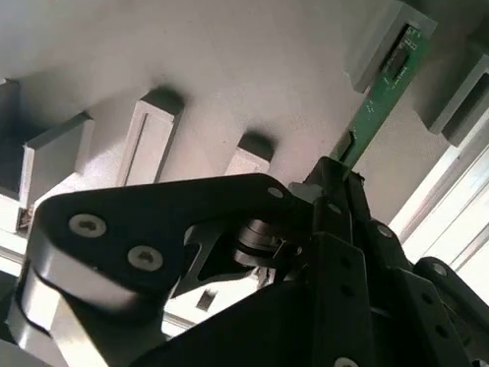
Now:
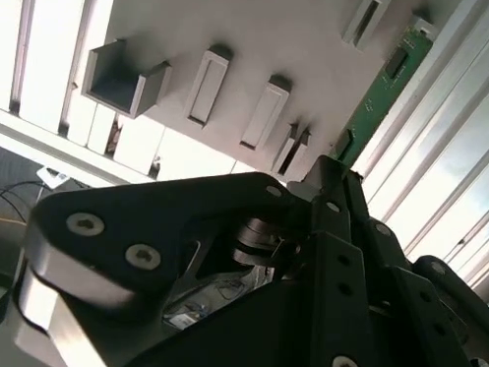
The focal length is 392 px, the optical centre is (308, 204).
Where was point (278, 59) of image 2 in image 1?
[255, 109]
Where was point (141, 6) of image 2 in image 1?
[35, 29]
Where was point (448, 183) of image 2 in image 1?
out of view
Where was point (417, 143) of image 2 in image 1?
[459, 223]
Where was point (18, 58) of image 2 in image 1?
out of view
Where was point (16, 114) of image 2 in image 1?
out of view
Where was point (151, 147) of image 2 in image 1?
hidden
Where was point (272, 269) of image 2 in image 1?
on the gripper
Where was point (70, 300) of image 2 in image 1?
on the gripper
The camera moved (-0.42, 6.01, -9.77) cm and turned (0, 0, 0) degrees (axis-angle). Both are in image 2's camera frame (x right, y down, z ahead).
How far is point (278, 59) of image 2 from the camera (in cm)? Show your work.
In image 1: (255, 109)
Lens distortion: small
Corrected for the turn = (255, 109) rotated by (0, 0, 0) degrees = (255, 109)
Shift in y = 109 - 59 = 50 px
Pixels from centre = 109 - 204 = -95 px
Depth = (focal length * move down - pixels from centre * move ahead) / shift = (392 * 6.01 - (-95) * (-9.77)) / 50 = (2355.92 - 928.15) / 50 = 1427.77 / 50 = 28.6 cm
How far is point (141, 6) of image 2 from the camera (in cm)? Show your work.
In image 1: (35, 29)
Lens distortion: small
Corrected for the turn = (35, 29) rotated by (0, 0, 0) degrees = (35, 29)
Shift in x = 35 - 141 = -106 px
Pixels from centre = 35 - 308 = -273 px
Depth = (focal length * move right - pixels from centre * move ahead) / shift = (392 * (-0.42) - (-273) * (-9.77)) / (-106) = (-164.64 - 2667.21) / (-106) = -2831.85 / (-106) = 26.7 cm
